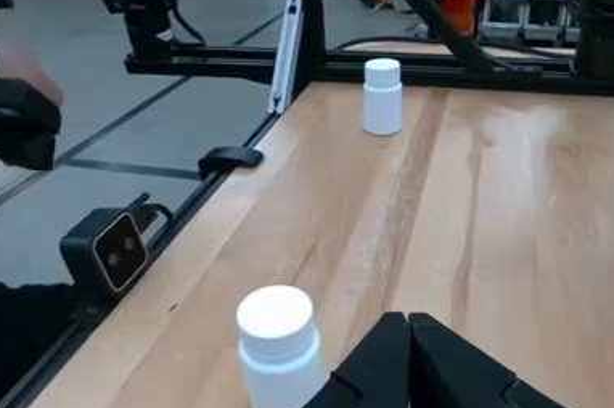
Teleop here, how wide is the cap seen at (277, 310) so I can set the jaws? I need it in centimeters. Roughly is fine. 3cm
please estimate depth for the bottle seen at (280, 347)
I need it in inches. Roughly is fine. 9in
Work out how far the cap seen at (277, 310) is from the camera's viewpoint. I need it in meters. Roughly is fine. 0.24m
